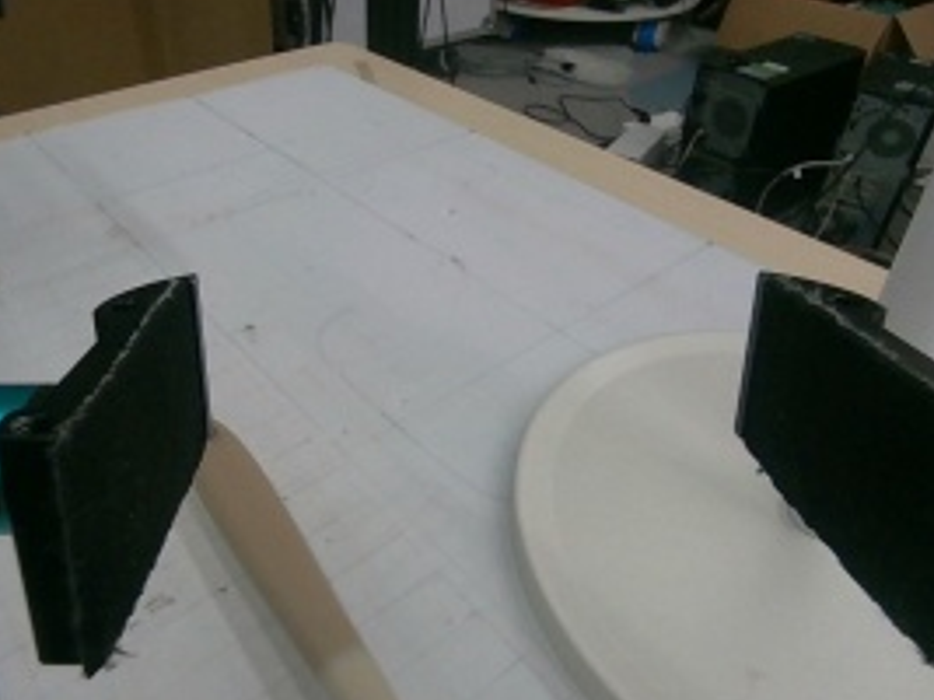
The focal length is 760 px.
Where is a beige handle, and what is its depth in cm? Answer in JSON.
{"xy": [250, 512], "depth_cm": 25.4}
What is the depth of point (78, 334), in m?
0.364
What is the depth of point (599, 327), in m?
0.369
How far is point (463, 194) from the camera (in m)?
0.481
